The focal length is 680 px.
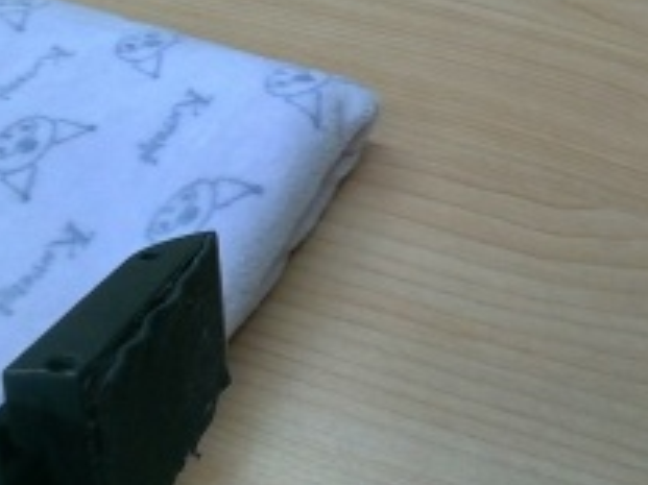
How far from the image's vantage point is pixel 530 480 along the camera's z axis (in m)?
0.15

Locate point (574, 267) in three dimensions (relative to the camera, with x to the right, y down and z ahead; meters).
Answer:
(0.067, 0.007, 0.176)

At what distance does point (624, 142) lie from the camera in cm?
19.8

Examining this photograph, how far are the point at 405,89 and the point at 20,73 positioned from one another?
0.391ft

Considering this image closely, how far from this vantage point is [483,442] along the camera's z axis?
0.15 m

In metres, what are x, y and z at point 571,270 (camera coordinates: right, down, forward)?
(0.066, 0.008, 0.175)

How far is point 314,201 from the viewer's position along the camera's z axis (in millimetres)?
191

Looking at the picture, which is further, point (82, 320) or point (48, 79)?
point (48, 79)

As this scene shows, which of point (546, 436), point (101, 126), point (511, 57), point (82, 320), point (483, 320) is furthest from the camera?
point (511, 57)

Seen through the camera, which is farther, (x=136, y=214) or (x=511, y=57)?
(x=511, y=57)

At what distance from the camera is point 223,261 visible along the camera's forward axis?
0.16m

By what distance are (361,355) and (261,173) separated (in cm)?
5.1

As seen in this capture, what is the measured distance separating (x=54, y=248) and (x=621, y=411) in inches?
5.53

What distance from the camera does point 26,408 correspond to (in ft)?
0.23

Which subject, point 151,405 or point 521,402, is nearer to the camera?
point 151,405

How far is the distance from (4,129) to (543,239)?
152 mm

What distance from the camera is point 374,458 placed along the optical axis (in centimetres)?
15.6

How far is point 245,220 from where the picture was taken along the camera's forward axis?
164 millimetres

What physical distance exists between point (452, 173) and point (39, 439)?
153mm

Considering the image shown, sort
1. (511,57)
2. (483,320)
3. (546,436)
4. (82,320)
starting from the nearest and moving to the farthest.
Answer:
(82,320)
(546,436)
(483,320)
(511,57)

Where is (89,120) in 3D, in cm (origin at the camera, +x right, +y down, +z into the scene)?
(-6.4, -3.4, 20.0)

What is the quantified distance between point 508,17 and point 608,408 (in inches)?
5.98

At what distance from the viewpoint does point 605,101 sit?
210 mm
